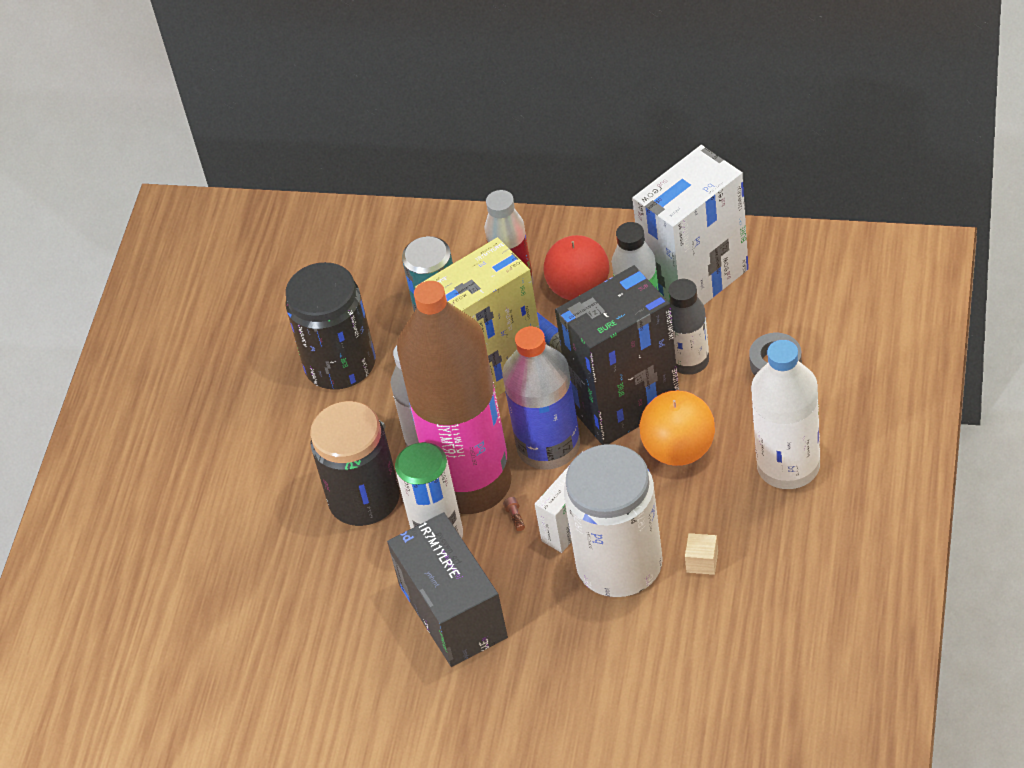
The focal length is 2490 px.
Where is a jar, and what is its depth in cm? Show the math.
Location: (613, 520)
Opposite edges: (569, 526), (656, 515)
Size in pixels = sqrt((656 - 569)**2 + (526 - 515)**2) = 88 px
Actual size ~ 8.7 cm
Distance = focal length * actual size / size in pixels = 2490 * 8.7 / 88 = 246.2 cm
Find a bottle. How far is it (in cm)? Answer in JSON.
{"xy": [688, 327], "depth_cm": 265.3}
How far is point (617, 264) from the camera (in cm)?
268.1
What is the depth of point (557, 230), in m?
2.870
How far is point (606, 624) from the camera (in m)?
2.528
